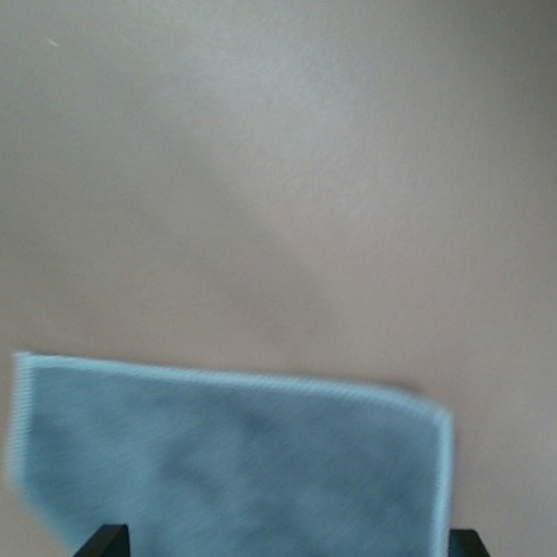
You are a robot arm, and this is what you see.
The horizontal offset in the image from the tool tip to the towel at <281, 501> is 1.4 cm left.
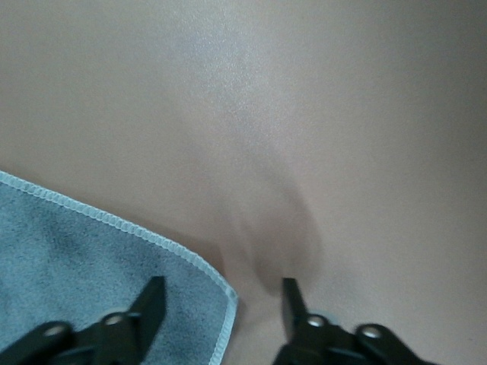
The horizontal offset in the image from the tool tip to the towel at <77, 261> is 8.2 cm left.
